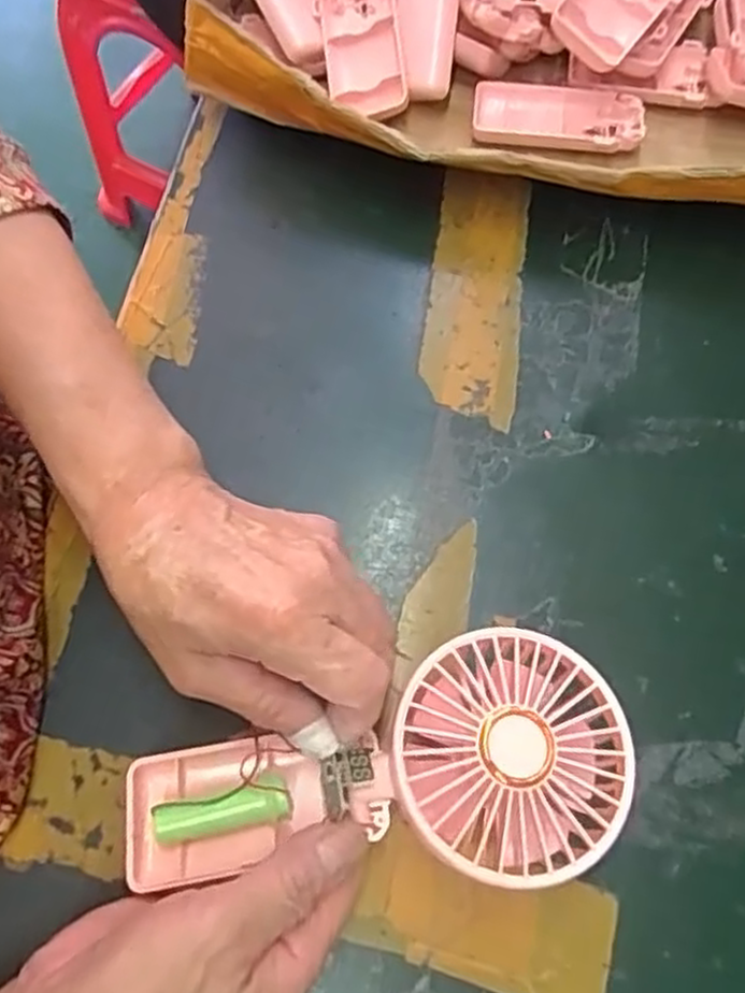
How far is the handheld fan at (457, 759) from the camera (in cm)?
29.4
